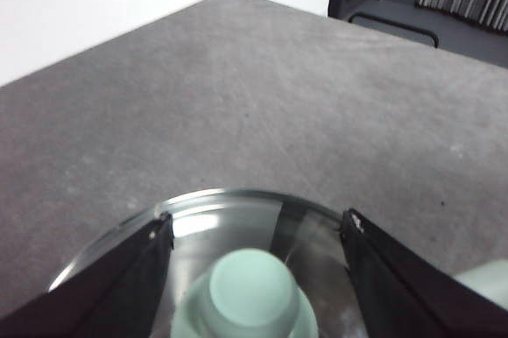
(1) From the wrist cam's point of view, where is the green knob at pixel column 252, row 294 relative to the gripper's aim, horizontally and vertically?
Solution: 0.3 cm to the left and 1.8 cm down.
